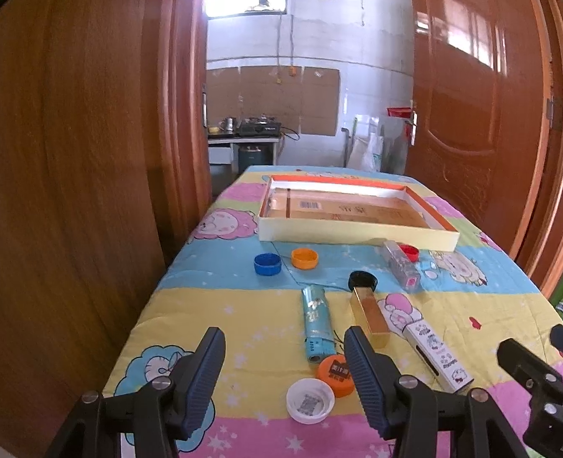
Prompt: the point at (123, 83) or the point at (76, 270) nearer to camera
Options: the point at (123, 83) | the point at (76, 270)
Response: the point at (76, 270)

Prompt: What's the length of the vector from the point at (211, 257) to the point at (155, 335)?
Options: 12.6 centimetres | 3.9 centimetres | 7.0 centimetres | 22.8 centimetres
Response: 12.6 centimetres

Prompt: Any idea how far the point at (76, 270) is from the point at (123, 83)?
Options: 37.5 centimetres | 8.9 centimetres | 18.2 centimetres | 77.2 centimetres
Response: 18.2 centimetres

Prompt: how far away is the point at (473, 112) from the point at (306, 342)
Options: 57.6 centimetres | 96.9 centimetres
Response: 96.9 centimetres

